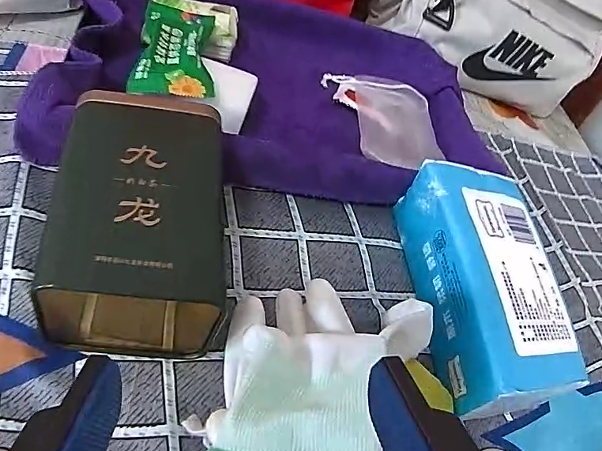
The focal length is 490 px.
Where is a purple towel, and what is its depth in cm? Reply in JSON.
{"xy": [301, 64], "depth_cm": 40.8}
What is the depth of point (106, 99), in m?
0.238
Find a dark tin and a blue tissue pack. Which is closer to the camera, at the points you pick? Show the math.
Dark tin: pixel (135, 238), depth ≈ 19.4 cm
Blue tissue pack: pixel (483, 277), depth ≈ 24.8 cm
Depths: 19.4 < 24.8
Closer: dark tin
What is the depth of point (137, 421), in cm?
21.1
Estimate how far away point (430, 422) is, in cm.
8.5
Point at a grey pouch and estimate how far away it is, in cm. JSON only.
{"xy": [498, 32], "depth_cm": 43.1}
